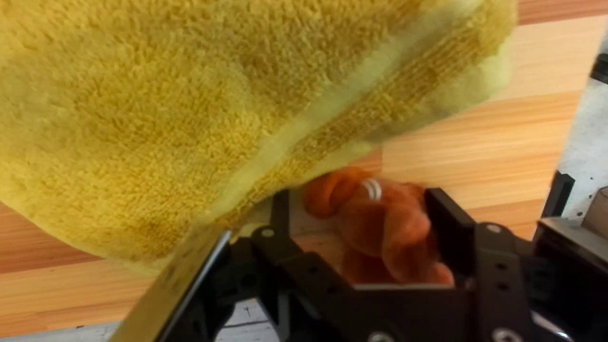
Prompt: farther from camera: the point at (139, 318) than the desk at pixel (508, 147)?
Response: no

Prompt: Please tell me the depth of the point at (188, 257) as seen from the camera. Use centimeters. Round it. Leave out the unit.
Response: 11

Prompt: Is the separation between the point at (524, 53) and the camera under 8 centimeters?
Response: no

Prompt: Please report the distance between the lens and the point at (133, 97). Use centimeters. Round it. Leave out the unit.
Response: 12

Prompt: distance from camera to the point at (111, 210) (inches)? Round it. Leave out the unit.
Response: 6

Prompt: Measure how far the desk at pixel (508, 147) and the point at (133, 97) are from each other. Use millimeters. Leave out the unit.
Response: 158

